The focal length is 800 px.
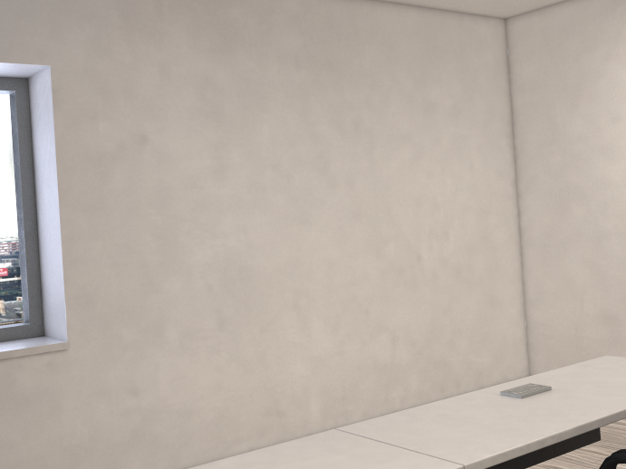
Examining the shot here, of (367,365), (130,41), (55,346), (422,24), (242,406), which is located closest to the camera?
(55,346)

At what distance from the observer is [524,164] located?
6172 millimetres

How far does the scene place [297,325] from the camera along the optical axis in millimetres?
5010

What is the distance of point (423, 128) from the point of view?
18.6 ft

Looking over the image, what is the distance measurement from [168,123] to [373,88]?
5.12 ft

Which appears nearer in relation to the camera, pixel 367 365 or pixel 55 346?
pixel 55 346

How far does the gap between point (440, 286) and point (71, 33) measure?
9.91ft

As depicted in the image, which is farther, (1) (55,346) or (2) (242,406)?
(2) (242,406)

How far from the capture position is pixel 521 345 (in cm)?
624

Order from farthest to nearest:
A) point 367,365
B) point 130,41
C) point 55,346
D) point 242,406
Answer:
point 367,365, point 242,406, point 130,41, point 55,346

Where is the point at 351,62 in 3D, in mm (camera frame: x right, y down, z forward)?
(259, -1142, 5306)

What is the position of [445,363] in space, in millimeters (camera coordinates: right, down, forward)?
(946, 921, 5748)

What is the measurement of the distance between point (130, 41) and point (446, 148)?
8.05 feet

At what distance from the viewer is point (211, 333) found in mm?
4656

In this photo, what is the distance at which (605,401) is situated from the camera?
2.73m

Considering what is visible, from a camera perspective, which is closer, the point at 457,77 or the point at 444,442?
the point at 444,442

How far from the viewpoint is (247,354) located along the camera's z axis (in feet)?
15.7

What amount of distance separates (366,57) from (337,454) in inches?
140

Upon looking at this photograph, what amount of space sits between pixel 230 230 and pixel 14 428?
61.5 inches

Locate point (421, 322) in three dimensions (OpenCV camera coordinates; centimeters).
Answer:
(76, 62, 563)

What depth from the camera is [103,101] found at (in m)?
4.31

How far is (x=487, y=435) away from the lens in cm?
243

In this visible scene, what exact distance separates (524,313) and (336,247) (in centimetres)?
193
